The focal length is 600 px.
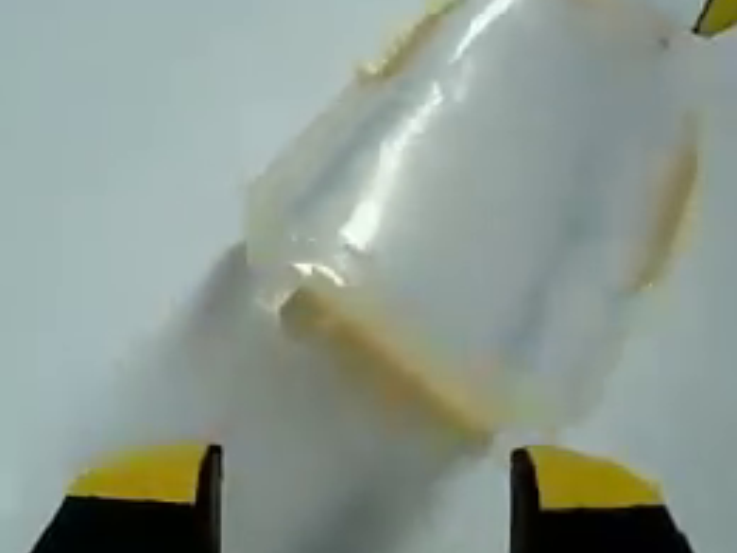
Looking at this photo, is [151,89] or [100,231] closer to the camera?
[100,231]

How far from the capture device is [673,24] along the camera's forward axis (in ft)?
1.17

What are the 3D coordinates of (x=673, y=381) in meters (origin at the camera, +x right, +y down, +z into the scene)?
(0.143, 0.055, 0.258)

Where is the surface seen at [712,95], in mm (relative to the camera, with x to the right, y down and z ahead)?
(234, -113, 344)

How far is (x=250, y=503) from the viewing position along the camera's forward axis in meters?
0.19

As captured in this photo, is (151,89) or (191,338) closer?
(191,338)

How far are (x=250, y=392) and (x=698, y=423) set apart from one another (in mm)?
208

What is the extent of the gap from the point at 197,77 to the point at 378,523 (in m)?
0.18

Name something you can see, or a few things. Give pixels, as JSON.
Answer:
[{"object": "clear plastic container", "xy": [486, 211]}]

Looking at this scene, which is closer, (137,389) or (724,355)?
(137,389)

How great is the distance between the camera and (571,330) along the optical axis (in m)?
0.24

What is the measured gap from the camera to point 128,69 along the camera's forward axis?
0.22 meters

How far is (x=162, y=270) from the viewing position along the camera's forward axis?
0.658 feet

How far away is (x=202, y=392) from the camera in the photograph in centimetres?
19.2

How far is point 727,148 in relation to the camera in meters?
0.33

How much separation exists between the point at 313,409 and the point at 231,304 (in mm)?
46

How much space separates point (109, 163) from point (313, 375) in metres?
0.11

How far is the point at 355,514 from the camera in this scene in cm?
19.5
